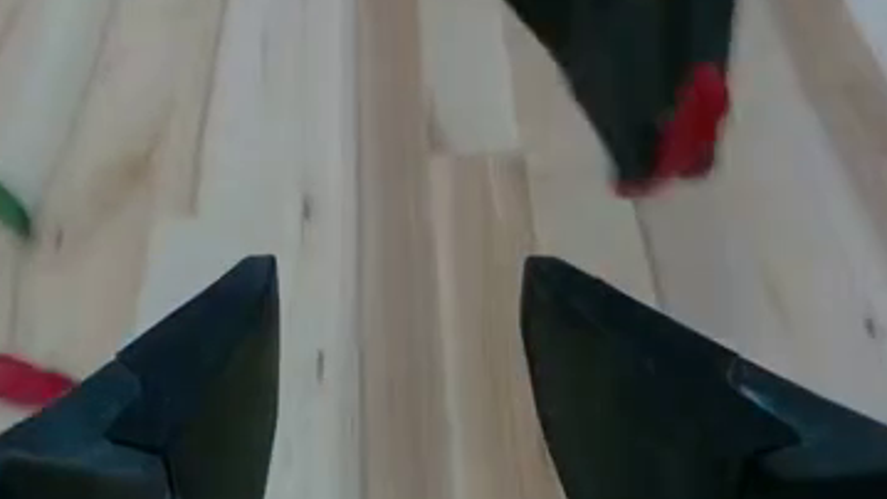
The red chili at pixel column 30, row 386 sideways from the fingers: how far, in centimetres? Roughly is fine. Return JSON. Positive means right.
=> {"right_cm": -13}
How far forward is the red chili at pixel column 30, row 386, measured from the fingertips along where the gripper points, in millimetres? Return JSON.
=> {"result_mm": 175}
